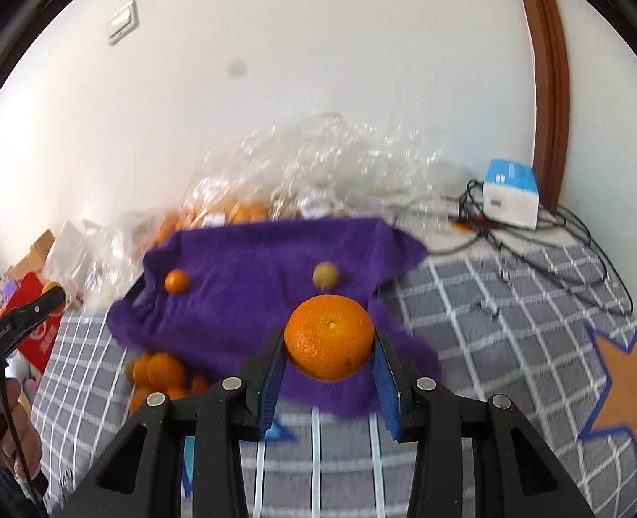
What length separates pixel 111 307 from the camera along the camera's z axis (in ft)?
0.853

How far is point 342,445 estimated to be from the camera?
14.7 centimetres

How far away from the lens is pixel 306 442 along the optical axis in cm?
15.3

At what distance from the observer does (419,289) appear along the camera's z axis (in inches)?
9.56

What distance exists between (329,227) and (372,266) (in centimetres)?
9.4

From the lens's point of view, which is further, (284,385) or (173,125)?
(173,125)

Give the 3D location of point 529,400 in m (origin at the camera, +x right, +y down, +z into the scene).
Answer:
(0.155, 0.103, 0.121)

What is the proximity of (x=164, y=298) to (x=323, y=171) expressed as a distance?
0.954 ft

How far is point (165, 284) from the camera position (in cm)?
29.6

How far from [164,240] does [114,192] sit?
305 millimetres

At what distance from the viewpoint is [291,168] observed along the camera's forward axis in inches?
15.67

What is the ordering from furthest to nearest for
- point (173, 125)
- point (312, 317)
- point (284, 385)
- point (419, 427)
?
point (173, 125) > point (284, 385) > point (312, 317) > point (419, 427)

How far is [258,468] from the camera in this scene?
0.139 metres

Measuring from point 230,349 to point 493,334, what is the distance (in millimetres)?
239

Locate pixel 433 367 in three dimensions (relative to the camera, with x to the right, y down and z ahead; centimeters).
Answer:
(8.0, 7.6, 15.7)

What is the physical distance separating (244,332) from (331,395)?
118 mm

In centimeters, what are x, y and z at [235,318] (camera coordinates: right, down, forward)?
(-8.8, 6.2, 25.9)

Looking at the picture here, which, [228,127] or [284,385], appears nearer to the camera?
[284,385]

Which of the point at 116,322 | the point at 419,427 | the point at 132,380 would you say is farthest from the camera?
the point at 116,322

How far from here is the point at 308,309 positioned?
11.0cm

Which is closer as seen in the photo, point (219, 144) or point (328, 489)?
point (328, 489)

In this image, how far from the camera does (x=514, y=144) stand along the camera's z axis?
0.362 m

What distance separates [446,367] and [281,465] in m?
0.147
